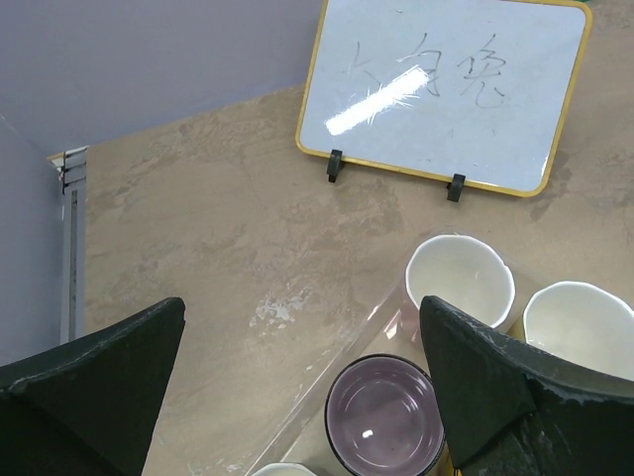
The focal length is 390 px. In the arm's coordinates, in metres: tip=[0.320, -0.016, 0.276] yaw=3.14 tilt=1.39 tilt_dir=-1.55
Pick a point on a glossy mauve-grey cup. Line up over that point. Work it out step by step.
Glossy mauve-grey cup: pixel (384, 416)
Going straight down, the gripper lands at: (338, 391)
Gap right in the picture ≈ 0.034 m
Gap up in the picture ≈ -0.016 m
Picture right, in the arm's axes = (cos(yaw), sin(yaw)) = (cos(3.14), sin(3.14)) = (-1.000, 0.002)
Picture up, in the arm's axes = (-sin(yaw), cos(yaw)) = (-0.002, -1.000)
Move = gap right × picture right + gap up × picture up = 0.034 × (-1.000, 0.002) + (-0.016) × (-0.002, -1.000) = (-0.034, 0.016) m
New position = tip + move = (0.320, -0.016) + (-0.034, 0.016) = (0.286, 0.000) m
Distance to move = √((-0.034)² + 0.016²) = 0.038 m
Lined up to begin with (within 0.02 m)? 0.038 ≥ 0.02, so no
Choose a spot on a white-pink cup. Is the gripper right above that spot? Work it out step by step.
White-pink cup: pixel (462, 281)
Going straight down, the gripper lands at: (338, 391)
Gap right in the picture ≈ 0.110 m
Gap up in the picture ≈ 0.091 m
Picture right, in the arm's axes = (cos(yaw), sin(yaw)) = (cos(3.14), sin(3.14)) = (-1.000, 0.002)
Picture up, in the arm's axes = (-sin(yaw), cos(yaw)) = (-0.002, -1.000)
Move = gap right × picture right + gap up × picture up = 0.110 × (-1.000, 0.002) + 0.091 × (-0.002, -1.000) = (-0.110, -0.091) m
New position = tip + move = (0.320, -0.016) + (-0.110, -0.091) = (0.210, -0.107) m
Distance to move = √((-0.110)² + (-0.091)²) = 0.143 m
Lined up (within 0.02 m)? 0.143 ≥ 0.02, so no
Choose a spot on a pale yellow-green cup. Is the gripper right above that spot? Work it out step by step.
Pale yellow-green cup: pixel (584, 327)
Going straight down, the gripper lands at: (338, 391)
Gap right in the picture ≈ 0.201 m
Gap up in the picture ≈ 0.045 m
Picture right, in the arm's axes = (cos(yaw), sin(yaw)) = (cos(3.14), sin(3.14)) = (-1.000, 0.002)
Picture up, in the arm's axes = (-sin(yaw), cos(yaw)) = (-0.002, -1.000)
Move = gap right × picture right + gap up × picture up = 0.201 × (-1.000, 0.002) + 0.045 × (-0.002, -1.000) = (-0.201, -0.045) m
New position = tip + move = (0.320, -0.016) + (-0.201, -0.045) = (0.119, -0.061) m
Distance to move = √((-0.201)² + (-0.045)²) = 0.206 m
Lined up (within 0.02 m)? 0.206 ≥ 0.02, so no
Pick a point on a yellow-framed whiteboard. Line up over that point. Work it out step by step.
Yellow-framed whiteboard: pixel (446, 89)
Going straight down, the gripper lands at: (338, 391)
Gap right in the picture ≈ 0.133 m
Gap up in the picture ≈ 0.325 m
Picture right, in the arm's axes = (cos(yaw), sin(yaw)) = (cos(3.14), sin(3.14)) = (-1.000, 0.002)
Picture up, in the arm's axes = (-sin(yaw), cos(yaw)) = (-0.002, -1.000)
Move = gap right × picture right + gap up × picture up = 0.133 × (-1.000, 0.002) + 0.325 × (-0.002, -1.000) = (-0.134, -0.325) m
New position = tip + move = (0.320, -0.016) + (-0.134, -0.325) = (0.186, -0.341) m
Distance to move = √((-0.134)² + (-0.325)²) = 0.352 m
Lined up to begin with (within 0.02 m)? 0.352 ≥ 0.02, so no
